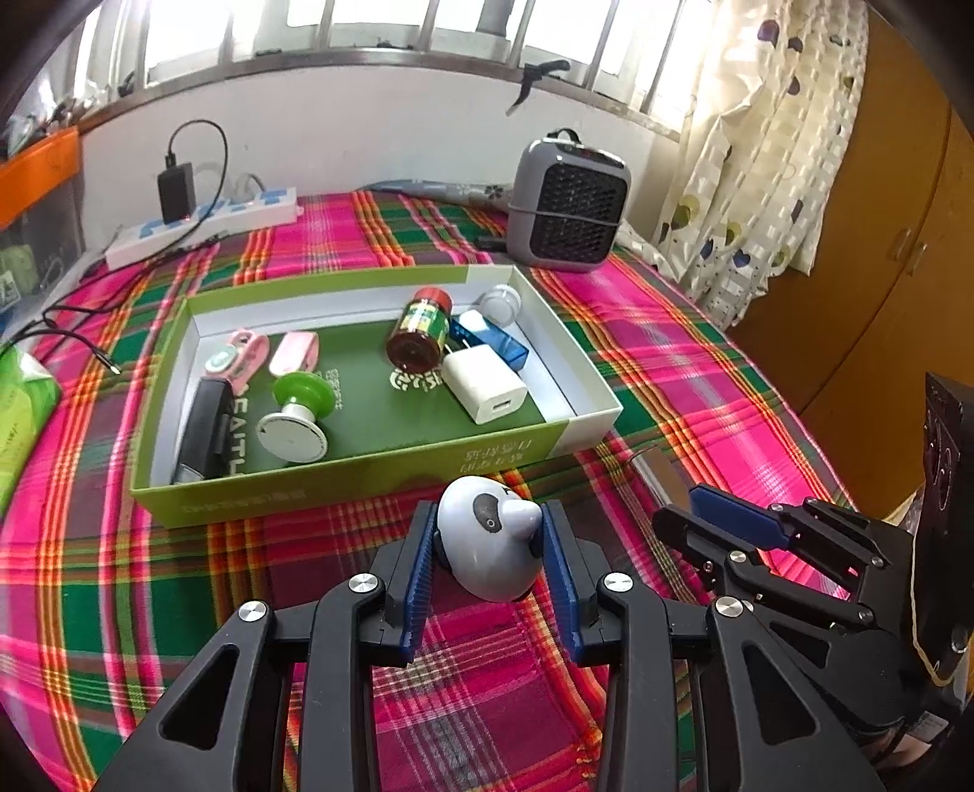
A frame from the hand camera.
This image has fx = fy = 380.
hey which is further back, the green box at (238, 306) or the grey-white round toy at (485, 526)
green box
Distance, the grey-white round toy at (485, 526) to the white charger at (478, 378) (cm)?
10.9
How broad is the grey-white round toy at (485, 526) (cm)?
2.7
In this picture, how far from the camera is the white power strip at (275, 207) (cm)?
32.1
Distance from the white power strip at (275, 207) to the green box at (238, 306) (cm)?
20.8
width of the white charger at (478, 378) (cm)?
3.4
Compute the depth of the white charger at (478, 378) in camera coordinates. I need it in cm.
20.2
